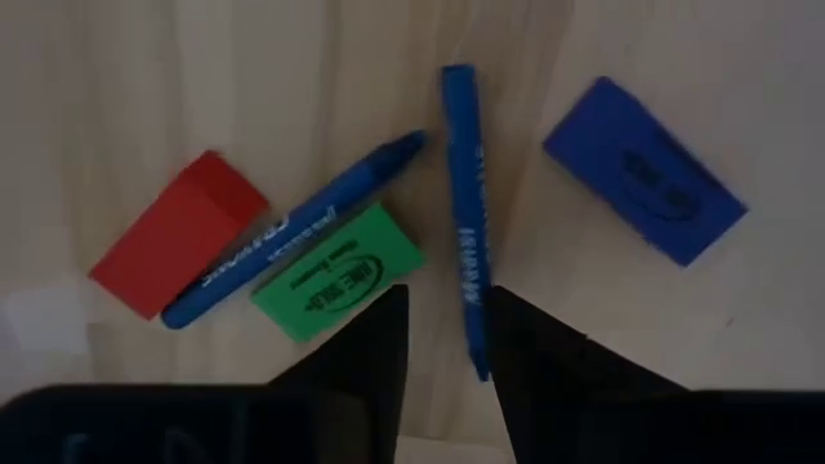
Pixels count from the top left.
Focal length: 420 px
Suppose the green block eraser at (338, 272) is dragged straight away from the blue wax crayon at (463, 208). Which way does it move in the camera's view, right or left?
Left
To separate the blue wax crayon at (463, 208) from the green block eraser at (338, 272) by inserting the gripper between them, on which side of the green block eraser at (338, 272) does it enter in the image, left or right?
Right
